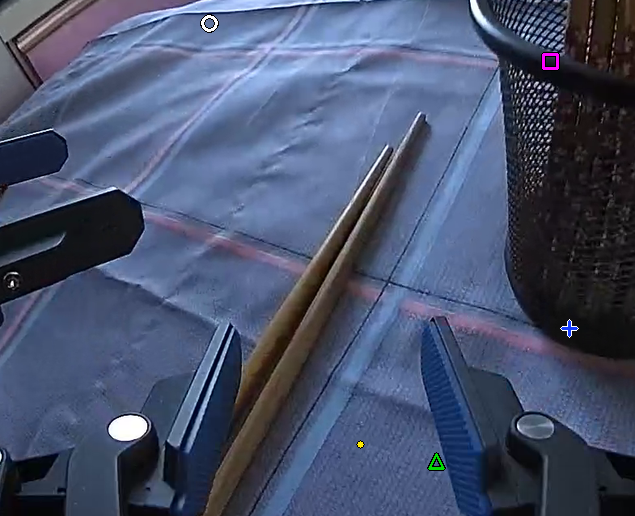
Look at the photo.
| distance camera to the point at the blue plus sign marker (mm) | 136 |
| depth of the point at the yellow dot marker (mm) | 143 |
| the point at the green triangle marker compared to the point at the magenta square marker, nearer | point at the magenta square marker |
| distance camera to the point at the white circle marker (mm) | 383 |
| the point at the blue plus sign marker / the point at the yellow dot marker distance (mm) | 72 |
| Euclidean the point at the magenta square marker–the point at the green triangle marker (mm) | 109 |
